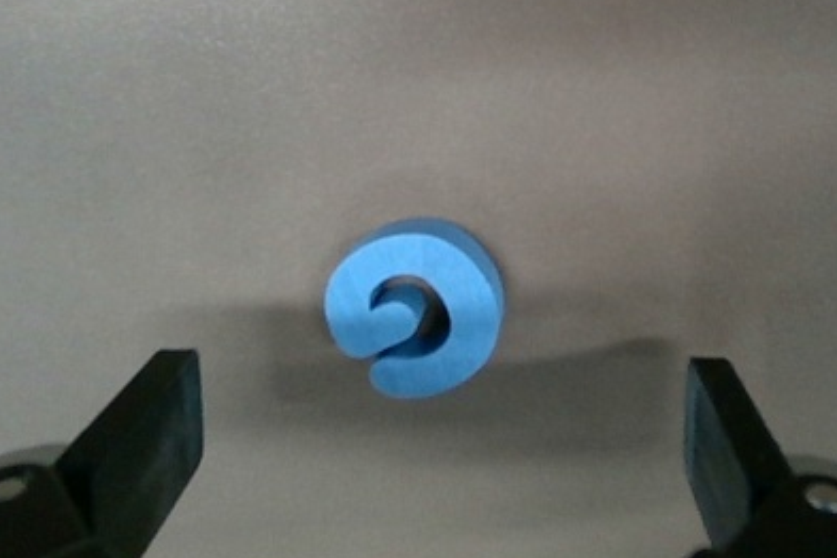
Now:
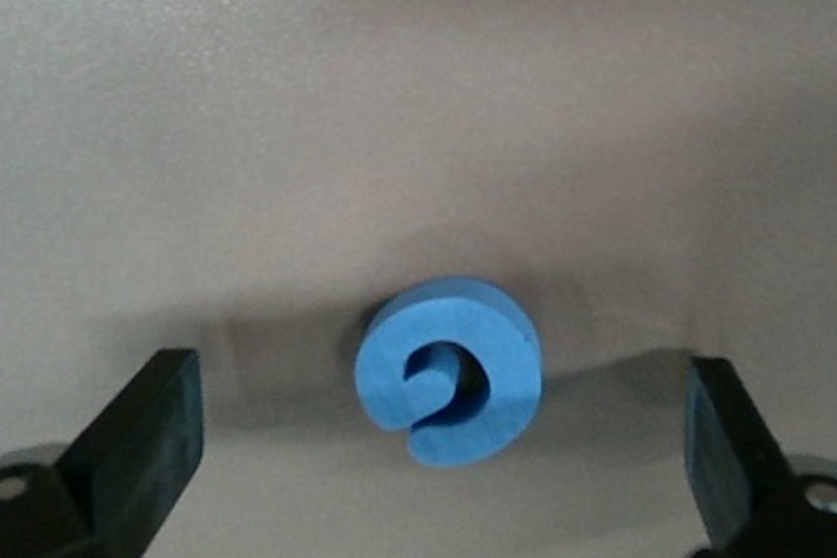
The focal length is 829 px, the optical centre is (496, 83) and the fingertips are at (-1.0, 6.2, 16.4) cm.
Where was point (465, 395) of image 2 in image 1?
[428, 333]
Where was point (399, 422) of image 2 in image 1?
[363, 351]
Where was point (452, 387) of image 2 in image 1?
[415, 321]
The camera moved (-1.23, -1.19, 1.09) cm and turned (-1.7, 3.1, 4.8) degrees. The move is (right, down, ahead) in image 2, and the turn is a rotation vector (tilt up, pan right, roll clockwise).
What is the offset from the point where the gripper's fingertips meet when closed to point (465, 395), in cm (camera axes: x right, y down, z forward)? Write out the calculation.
Match in image 1: (428, 333)
Lens distortion: small
Without the rotation = (428, 333) rotated by (1.7, -3.1, -4.8) degrees = (404, 314)
Shift in y = 314 - 395 = -81 px
Pixels from centre = 314 - 83 = 231 px
Depth = (focal length × move down - pixels from centre × move ahead) / shift = (829 × (-1.19) - 231 × 1.09) / (-81) = (-986.51 - 251.79) / (-81) = -1238.3 / (-81) = 15.3 cm
Right of the camera = (x - centre x) × depth / focal length = (465 - 496) × 15.3 / 829 = -0.6 cm
Down from the camera = (y - centre y) × depth / focal length = (395 - 83) × 15.3 / 829 = 5.8 cm
Offset = (right, down, depth) - fingertips = (-0.6, 5.8, 15.3) - (-1.0, 6.2, 16.4) = (0.4, -0.4, -1.1) cm
Is that point where the fingertips would close? yes
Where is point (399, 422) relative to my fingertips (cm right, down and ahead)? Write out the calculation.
Match in image 1: (363, 351)
Lens distortion: small
Without the rotation = (363, 351) rotated by (1.7, -3.1, -4.8) degrees = (340, 339)
Shift in y = 339 - 422 = -83 px
Pixels from centre = 339 - 83 = 256 px
Depth = (focal length × move down - pixels from centre × move ahead) / shift = (829 × (-1.19) - 256 × 1.09) / (-83) = (-986.51 - 279.04) / (-83) = -1265.55 / (-83) = 15.2 cm
Right of the camera = (x - centre x) × depth / focal length = (399 - 496) × 15.2 / 829 = -1.8 cm
Down from the camera = (y - centre y) × depth / focal length = (422 - 83) × 15.2 / 829 = 6.2 cm
Offset = (right, down, depth) - fingertips = (-1.8, 6.2, 15.2) - (-1.0, 6.2, 16.4) = (-0.8, 0.0, -1.2) cm
Is that point where the fingertips would close? yes
